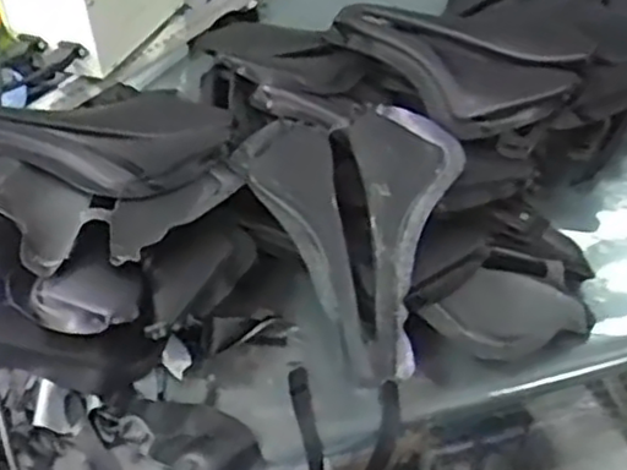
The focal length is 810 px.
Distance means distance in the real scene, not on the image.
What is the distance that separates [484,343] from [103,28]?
399 millimetres

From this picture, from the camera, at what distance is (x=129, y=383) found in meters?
0.50

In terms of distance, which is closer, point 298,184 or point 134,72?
point 298,184

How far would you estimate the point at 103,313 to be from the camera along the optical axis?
449 mm

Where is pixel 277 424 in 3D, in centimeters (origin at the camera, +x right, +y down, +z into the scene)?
(-2.2, 11.6, 49.5)

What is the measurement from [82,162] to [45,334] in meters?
0.14

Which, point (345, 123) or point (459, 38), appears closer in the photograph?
point (345, 123)

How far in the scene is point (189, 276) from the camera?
1.642ft

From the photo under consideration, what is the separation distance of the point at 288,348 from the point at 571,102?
0.968ft

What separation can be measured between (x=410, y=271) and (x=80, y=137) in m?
0.25

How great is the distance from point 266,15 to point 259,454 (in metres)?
0.51

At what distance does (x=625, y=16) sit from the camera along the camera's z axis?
69.6 cm

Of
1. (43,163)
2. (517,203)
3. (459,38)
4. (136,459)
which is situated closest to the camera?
(136,459)

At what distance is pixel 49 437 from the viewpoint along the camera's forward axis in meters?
0.47

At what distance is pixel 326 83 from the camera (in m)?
0.69

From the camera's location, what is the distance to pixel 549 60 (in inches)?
25.66

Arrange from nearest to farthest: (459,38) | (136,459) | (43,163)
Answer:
(136,459) → (43,163) → (459,38)

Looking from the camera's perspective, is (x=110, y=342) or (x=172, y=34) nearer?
(x=110, y=342)

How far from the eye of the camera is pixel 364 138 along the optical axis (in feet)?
1.98

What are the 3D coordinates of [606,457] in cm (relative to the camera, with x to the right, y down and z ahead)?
(43.7, 33.2, 120.5)

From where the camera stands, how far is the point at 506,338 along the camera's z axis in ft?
1.73

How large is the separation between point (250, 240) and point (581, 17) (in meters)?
0.37

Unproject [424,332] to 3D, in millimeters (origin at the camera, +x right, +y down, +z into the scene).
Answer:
(73, 64, 530)
